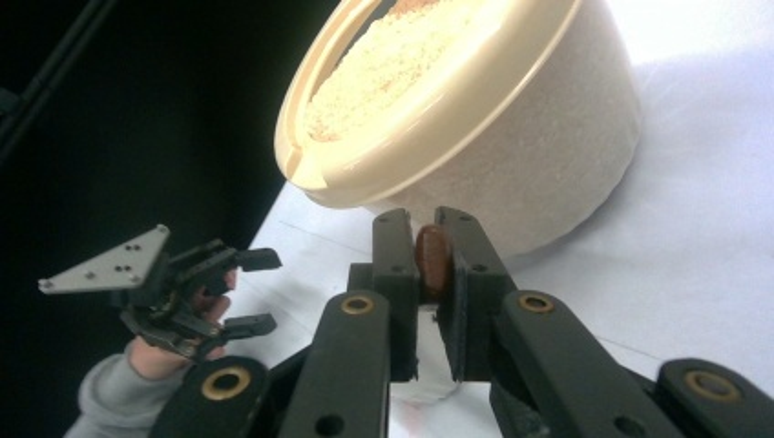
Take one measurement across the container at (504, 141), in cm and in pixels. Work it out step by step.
Actual size ≈ 20.6 cm
Edges: (276, 127), (638, 127)
Size in the image = 638 - 276 = 362 px
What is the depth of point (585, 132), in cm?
18.3
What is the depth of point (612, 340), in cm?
20.3
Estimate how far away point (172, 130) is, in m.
1.048
